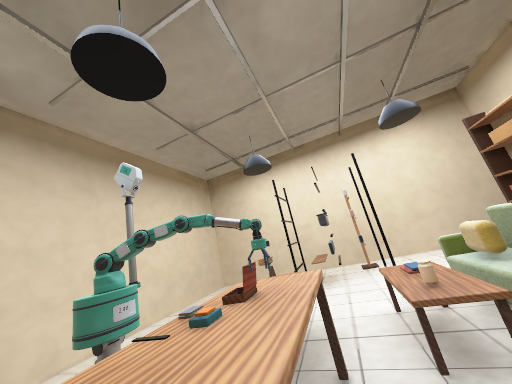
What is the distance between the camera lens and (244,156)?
672.3 cm

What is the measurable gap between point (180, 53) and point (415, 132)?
6.228 meters

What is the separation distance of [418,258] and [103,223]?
6885 mm

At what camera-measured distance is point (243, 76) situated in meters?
3.595

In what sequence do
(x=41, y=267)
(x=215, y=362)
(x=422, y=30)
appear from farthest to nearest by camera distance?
1. (x=422, y=30)
2. (x=41, y=267)
3. (x=215, y=362)

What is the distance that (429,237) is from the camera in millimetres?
5170

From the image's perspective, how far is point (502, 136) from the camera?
128.34 inches

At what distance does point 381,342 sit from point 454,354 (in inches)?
20.09

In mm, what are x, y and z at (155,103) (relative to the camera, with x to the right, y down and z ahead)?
(-1869, -1646, 3739)

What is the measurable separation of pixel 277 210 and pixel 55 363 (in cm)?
559.7

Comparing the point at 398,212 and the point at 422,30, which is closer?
the point at 422,30

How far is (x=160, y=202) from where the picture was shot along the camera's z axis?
5487mm

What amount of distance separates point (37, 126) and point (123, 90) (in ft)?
9.316

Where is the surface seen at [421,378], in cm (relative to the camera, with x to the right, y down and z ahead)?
(112.6, 126.8, 136.7)

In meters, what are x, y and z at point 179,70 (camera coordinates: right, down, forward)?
(-1.220, -1.938, 3.208)

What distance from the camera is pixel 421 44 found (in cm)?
379.6

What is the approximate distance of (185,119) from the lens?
14.236ft

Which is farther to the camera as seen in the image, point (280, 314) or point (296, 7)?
point (296, 7)

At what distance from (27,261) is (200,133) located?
3.719 m

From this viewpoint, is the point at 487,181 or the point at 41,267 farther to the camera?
the point at 487,181

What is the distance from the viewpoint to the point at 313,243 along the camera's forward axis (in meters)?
6.181

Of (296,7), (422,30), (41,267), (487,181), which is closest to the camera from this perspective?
(296,7)

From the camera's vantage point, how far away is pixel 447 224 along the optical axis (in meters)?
5.080
